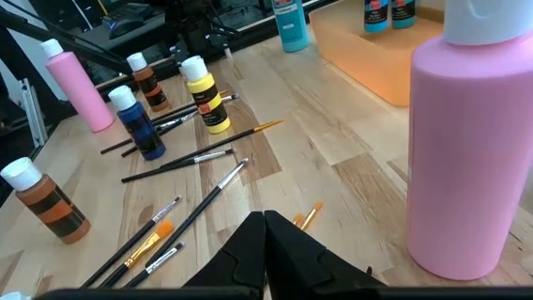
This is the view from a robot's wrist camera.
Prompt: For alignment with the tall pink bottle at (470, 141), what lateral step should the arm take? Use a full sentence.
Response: The arm's lateral step to align the jaws with the tall pink bottle at (470, 141) is 8.8 centimetres to the right.

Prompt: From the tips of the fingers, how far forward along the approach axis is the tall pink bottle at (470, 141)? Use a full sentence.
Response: The approach-axis offset between the TCP and the tall pink bottle at (470, 141) is 2.8 centimetres.

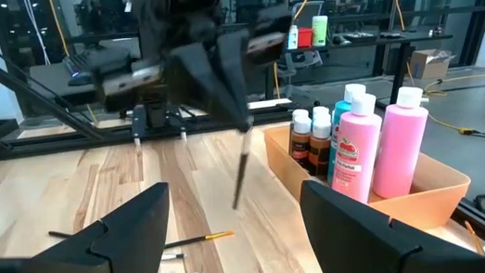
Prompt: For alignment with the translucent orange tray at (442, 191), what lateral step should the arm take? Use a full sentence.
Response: The arm's lateral step to align the jaws with the translucent orange tray at (442, 191) is 26.5 centimetres to the right.

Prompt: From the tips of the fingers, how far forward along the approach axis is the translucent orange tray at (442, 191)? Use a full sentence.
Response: The approach-axis offset between the TCP and the translucent orange tray at (442, 191) is 21.6 centimetres.

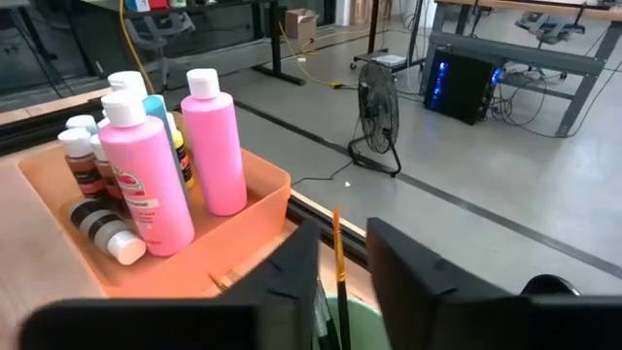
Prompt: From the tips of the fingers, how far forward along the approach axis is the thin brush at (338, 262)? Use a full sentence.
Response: The approach-axis offset between the TCP and the thin brush at (338, 262) is 3.8 centimetres.

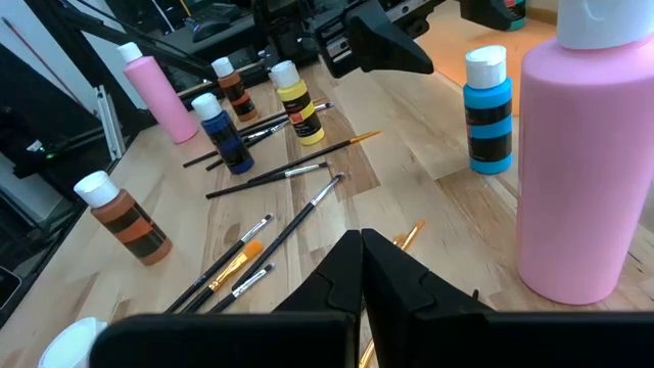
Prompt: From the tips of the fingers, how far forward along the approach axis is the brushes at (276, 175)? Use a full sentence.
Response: The approach-axis offset between the TCP and the brushes at (276, 175) is 26.7 centimetres.

